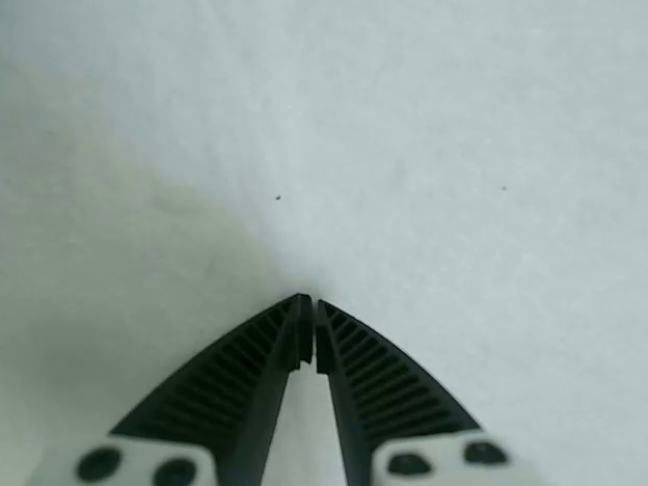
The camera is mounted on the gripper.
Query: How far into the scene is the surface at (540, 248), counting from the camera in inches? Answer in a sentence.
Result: Relative to the camera, the surface at (540, 248) sits at a depth of 4.9 inches.
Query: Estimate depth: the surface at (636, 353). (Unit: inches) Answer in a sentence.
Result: The z-distance from the camera to the surface at (636, 353) is 5.2 inches.
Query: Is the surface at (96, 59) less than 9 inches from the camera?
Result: Yes.
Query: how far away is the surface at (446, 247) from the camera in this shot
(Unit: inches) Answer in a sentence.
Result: The range from the camera to the surface at (446, 247) is 4.8 inches.
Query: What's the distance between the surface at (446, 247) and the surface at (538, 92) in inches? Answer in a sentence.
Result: The distance from the surface at (446, 247) to the surface at (538, 92) is 1.7 inches.
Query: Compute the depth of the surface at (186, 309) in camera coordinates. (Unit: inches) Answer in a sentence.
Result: By my estimate, the surface at (186, 309) is 4.7 inches from the camera.
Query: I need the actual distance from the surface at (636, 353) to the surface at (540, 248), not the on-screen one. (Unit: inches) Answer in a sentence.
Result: The Euclidean distance from the surface at (636, 353) to the surface at (540, 248) measures 1.8 inches.
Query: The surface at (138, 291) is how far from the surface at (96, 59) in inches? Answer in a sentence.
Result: The actual distance between the surface at (96, 59) and the surface at (138, 291) is close to 2.2 inches.
